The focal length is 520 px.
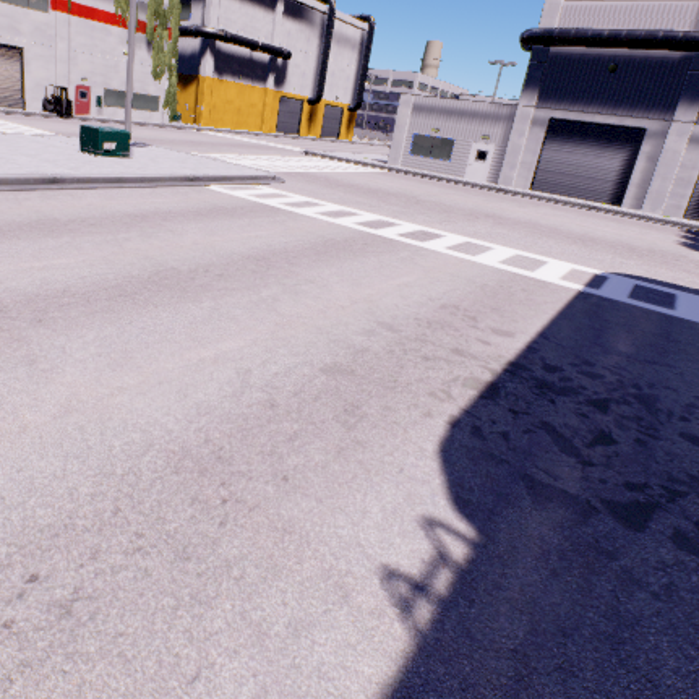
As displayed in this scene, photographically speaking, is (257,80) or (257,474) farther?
(257,80)

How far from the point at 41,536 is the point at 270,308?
4.70 meters

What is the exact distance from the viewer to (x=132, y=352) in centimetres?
556

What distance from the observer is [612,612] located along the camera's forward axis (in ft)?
12.6

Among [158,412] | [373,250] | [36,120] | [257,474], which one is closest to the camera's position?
[257,474]

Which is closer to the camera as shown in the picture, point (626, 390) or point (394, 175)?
point (626, 390)

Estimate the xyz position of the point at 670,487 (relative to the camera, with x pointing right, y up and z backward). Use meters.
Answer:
(2.88, -1.20, -5.36)

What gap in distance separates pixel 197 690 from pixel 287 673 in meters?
0.47

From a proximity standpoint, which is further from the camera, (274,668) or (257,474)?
(257,474)

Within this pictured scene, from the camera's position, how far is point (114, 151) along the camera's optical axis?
1790 cm

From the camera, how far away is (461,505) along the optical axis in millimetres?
4462

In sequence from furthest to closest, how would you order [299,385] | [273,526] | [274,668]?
[299,385] > [273,526] > [274,668]

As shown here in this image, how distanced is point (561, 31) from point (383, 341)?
3043cm

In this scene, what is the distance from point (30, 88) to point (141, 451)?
143 ft

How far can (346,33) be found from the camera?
216ft

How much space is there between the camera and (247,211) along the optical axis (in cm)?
1393

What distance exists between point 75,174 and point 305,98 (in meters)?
57.4

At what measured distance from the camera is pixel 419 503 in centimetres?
437

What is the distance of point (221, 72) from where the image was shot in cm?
5038

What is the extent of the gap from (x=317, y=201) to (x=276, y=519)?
1505 cm

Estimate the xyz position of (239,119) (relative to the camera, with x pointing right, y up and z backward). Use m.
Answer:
(-12.54, 26.21, -55.12)

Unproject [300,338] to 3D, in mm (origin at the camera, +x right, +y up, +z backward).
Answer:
(-661, 171, -6794)

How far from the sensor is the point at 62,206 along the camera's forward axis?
10932 mm
